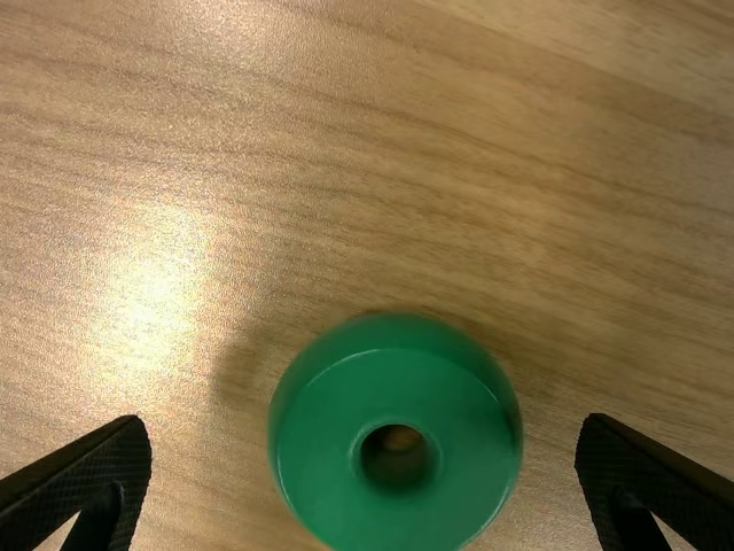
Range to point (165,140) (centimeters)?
about 10.4cm

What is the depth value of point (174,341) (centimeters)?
about 11.3cm

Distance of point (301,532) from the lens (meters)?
about 0.119m

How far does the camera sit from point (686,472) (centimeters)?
about 6.5cm

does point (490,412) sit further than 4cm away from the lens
yes

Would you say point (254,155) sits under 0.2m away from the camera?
yes

